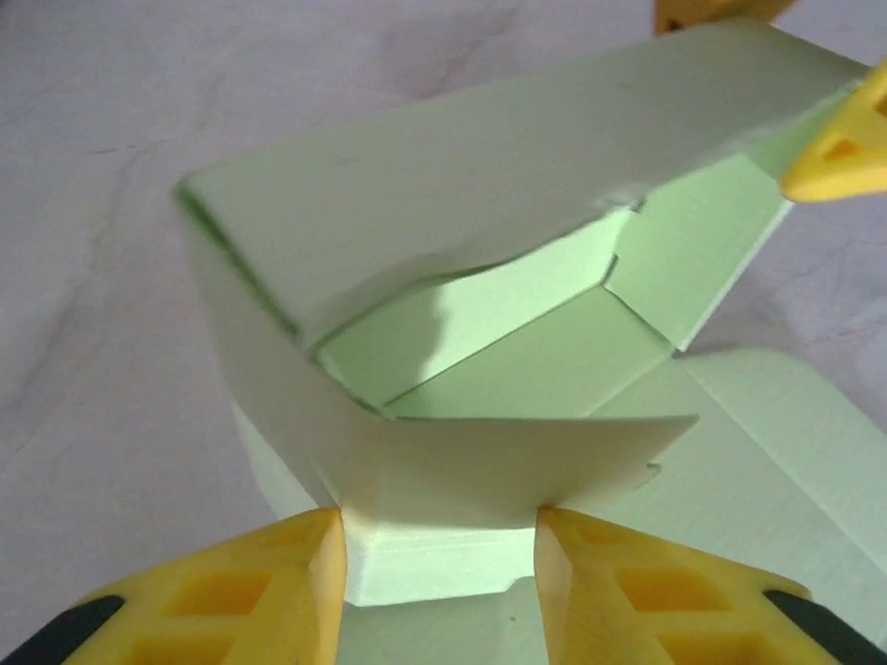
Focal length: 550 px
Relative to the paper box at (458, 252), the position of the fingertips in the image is lower.
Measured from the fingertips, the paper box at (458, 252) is 0.05 m away.
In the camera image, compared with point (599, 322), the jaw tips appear lower.
